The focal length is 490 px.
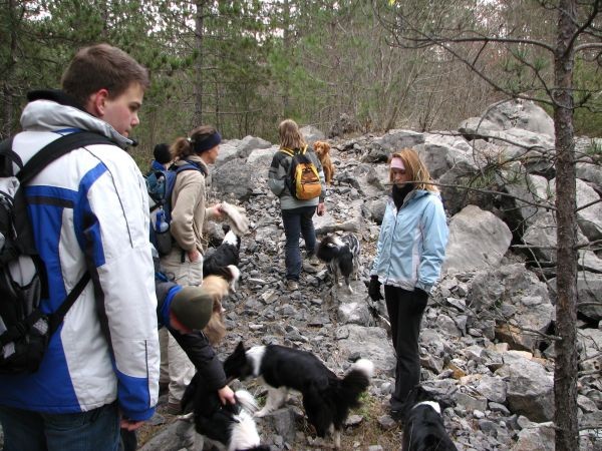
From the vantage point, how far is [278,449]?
382cm

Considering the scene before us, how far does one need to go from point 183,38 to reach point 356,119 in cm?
539

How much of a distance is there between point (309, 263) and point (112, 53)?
19.4 feet

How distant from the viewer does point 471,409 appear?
186 inches

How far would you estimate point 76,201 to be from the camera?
5.43 ft

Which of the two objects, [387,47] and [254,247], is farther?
[387,47]

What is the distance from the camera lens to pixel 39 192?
1673 mm

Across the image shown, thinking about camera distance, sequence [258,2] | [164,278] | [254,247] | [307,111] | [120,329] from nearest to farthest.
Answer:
[120,329]
[164,278]
[254,247]
[258,2]
[307,111]

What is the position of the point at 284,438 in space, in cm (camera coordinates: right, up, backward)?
(-13, -171, -395)

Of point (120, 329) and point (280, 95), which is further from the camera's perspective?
point (280, 95)

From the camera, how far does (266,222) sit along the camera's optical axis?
9.16 metres

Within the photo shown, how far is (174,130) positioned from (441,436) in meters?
16.0

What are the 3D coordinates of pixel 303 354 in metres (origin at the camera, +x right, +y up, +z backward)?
(0.02, -1.08, -4.11)

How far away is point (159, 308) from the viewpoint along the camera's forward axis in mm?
2193

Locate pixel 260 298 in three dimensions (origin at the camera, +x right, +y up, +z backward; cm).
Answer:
(-56, -100, -674)

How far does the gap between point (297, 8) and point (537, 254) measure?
10.0 metres

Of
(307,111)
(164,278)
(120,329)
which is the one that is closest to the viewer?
(120,329)

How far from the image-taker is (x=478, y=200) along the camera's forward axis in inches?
398

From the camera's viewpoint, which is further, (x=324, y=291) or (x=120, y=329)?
(x=324, y=291)

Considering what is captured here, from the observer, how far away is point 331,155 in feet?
42.0

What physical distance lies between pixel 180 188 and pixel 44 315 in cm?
235

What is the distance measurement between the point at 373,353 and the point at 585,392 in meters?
2.46

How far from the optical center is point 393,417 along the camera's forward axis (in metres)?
4.27
